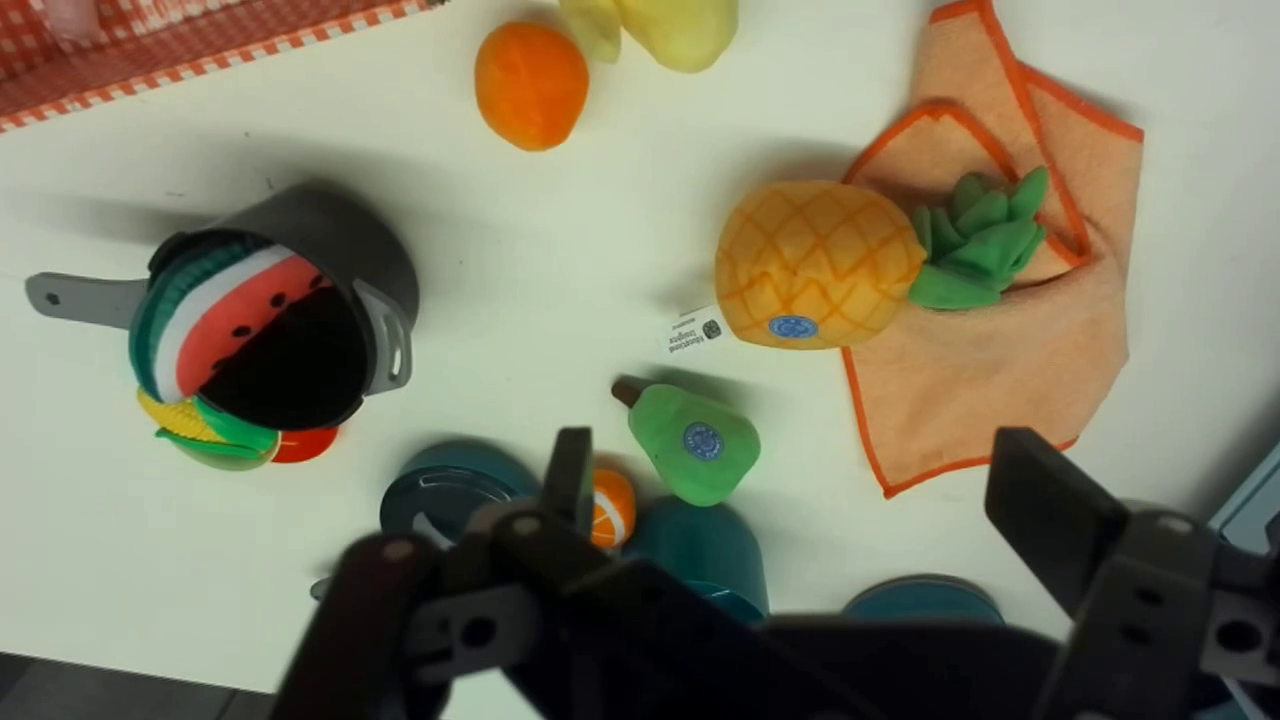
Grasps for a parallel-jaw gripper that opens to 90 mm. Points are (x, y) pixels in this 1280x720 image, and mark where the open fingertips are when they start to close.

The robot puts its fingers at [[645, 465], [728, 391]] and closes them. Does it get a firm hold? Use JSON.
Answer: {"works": true}

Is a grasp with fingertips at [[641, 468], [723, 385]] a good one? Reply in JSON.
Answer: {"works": true}

